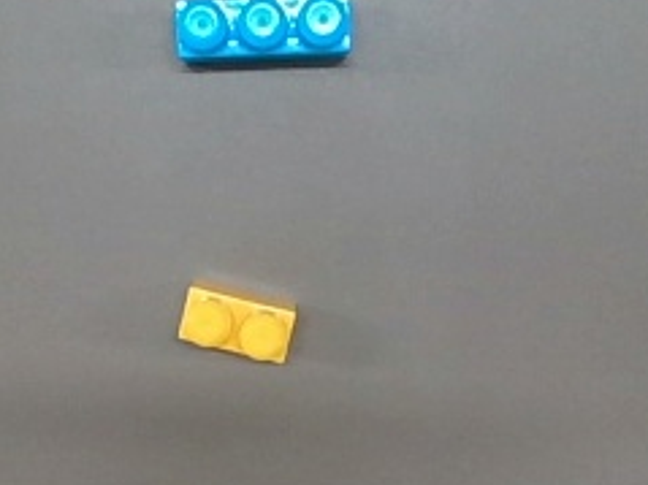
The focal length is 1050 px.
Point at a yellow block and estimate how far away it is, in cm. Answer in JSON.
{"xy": [220, 321], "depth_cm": 59.7}
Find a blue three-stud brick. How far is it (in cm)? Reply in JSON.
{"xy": [269, 25], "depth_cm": 55.8}
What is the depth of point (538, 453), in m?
0.65
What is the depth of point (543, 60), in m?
0.60
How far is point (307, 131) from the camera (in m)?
0.61
